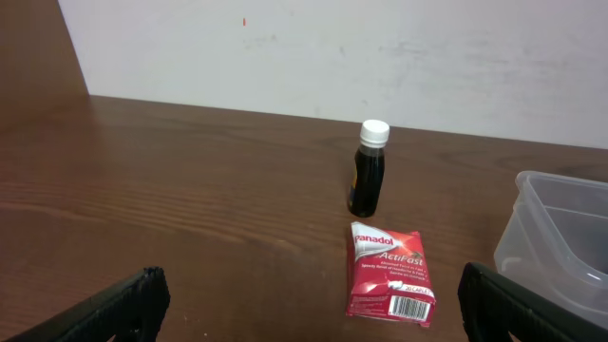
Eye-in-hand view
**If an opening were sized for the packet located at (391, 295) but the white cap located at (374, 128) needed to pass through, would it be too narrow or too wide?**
too wide

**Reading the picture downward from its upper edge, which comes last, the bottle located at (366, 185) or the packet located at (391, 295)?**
the packet

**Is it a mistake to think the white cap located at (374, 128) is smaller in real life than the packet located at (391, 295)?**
no

